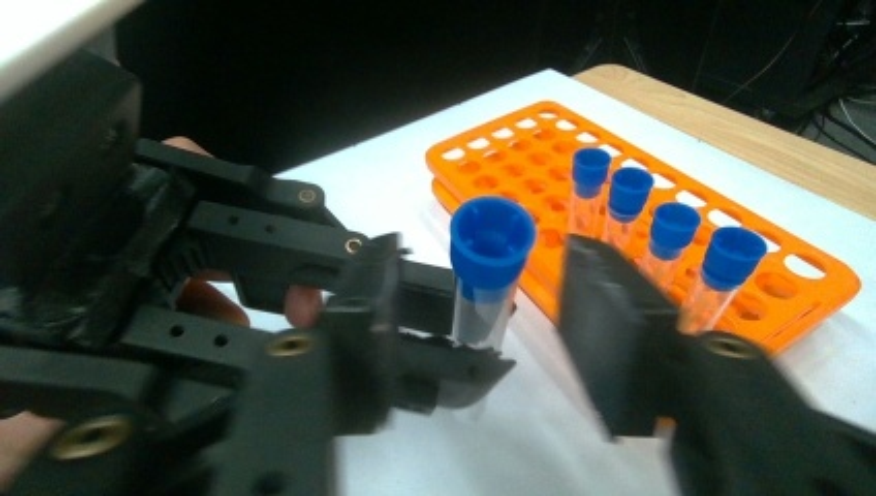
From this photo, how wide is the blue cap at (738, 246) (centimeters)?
Approximately 1.5 centimeters
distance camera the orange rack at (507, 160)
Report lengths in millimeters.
Approximately 322 millimeters
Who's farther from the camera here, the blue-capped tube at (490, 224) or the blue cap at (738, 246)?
The blue cap
